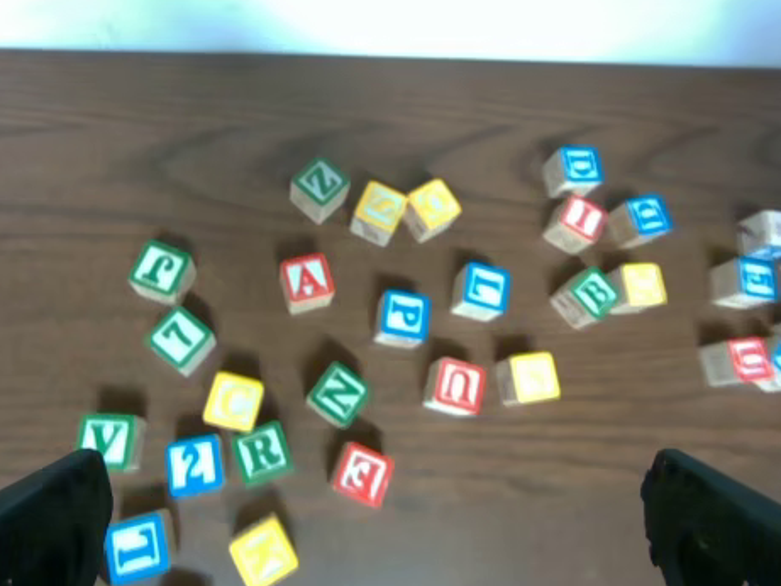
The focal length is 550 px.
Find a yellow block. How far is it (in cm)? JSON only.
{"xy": [234, 403], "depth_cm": 33.0}
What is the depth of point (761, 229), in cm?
44.2
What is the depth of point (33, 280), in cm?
35.9
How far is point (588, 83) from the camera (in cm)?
48.6
